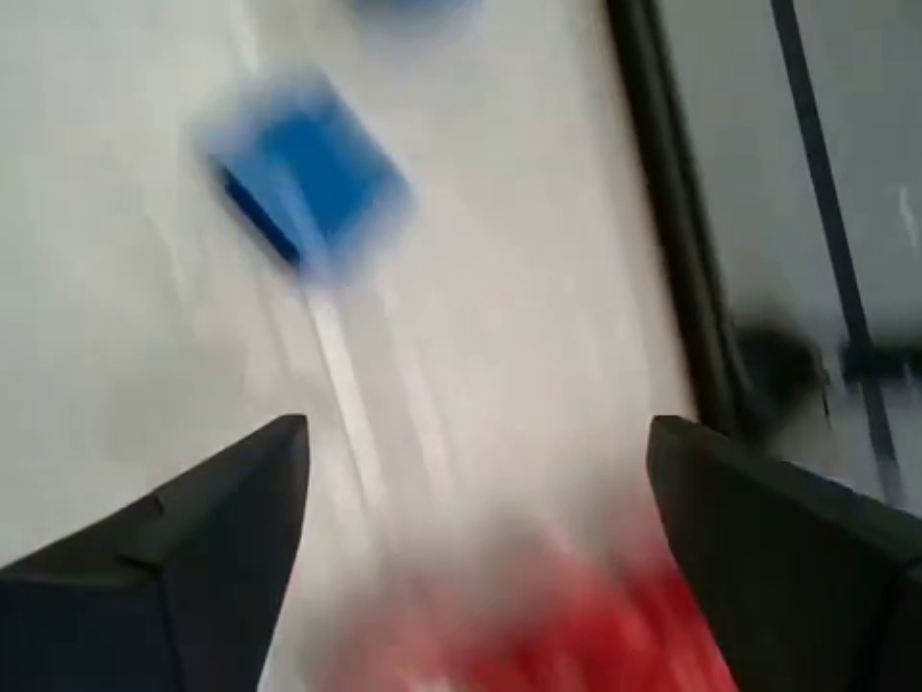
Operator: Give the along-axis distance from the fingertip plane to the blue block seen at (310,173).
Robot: 15.3cm.
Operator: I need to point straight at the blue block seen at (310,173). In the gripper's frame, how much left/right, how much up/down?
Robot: The alignment correction needed for the blue block seen at (310,173) in the tool frame is 5.4cm to the left and 3.3cm up.
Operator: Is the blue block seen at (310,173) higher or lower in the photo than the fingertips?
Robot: In the photo, the blue block seen at (310,173) appears higher than the fingertips.
